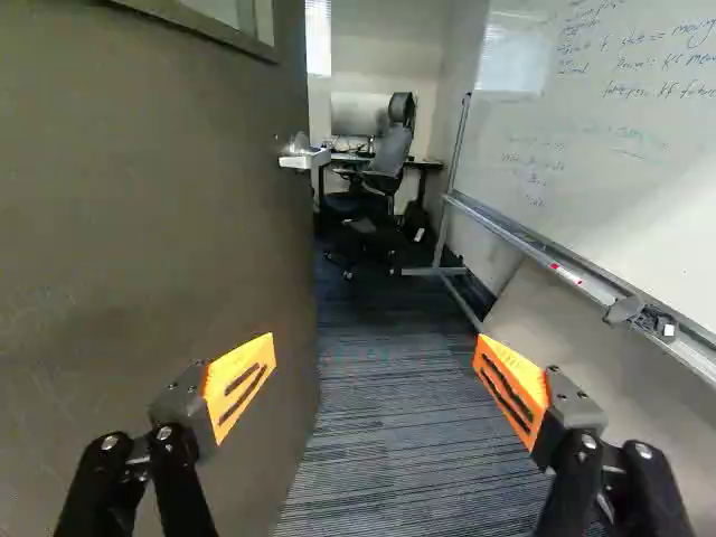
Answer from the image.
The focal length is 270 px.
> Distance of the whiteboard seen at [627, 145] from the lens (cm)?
72.2 centimetres
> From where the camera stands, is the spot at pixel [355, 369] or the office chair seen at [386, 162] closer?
The spot at pixel [355, 369]
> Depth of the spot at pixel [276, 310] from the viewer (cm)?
59.9 centimetres
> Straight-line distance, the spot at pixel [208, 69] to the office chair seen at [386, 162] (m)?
1.783 metres
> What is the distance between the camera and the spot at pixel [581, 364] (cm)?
102.1 centimetres
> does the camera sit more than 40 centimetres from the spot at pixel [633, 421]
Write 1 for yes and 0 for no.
1
